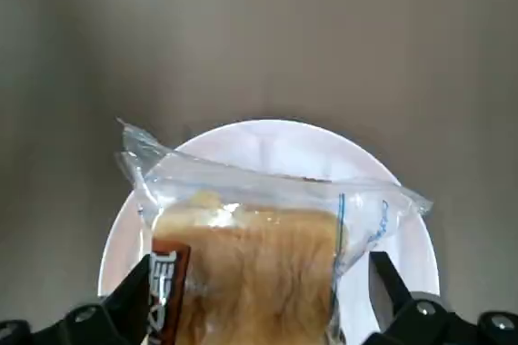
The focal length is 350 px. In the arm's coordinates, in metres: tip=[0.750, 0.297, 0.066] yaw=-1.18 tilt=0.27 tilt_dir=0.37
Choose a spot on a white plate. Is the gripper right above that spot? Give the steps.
White plate: pixel (279, 149)
Going straight down, the gripper lands at: (269, 255)
Offset right in the image ≈ 0.003 m
Offset up in the image ≈ 0.052 m
Image right, in the arm's axes = (cos(yaw), sin(yaw)) = (cos(-1.18), sin(-1.18)) = (0.381, -0.925)
Image up, in the arm's axes = (-sin(yaw), cos(yaw)) = (0.925, 0.381)
Move = offset right * image right + offset up * image up = 0.003 * (0.381, -0.925) + 0.052 * (0.925, 0.381) = (0.049, 0.017) m
Goal = tip + move = (0.750, 0.297) + (0.049, 0.017) = (0.799, 0.314) m
Length of the move = sqrt(0.049^2 + 0.017^2) = 0.052 m
Lined up (within 0.02 m)? 0.052 >= 0.02, so no
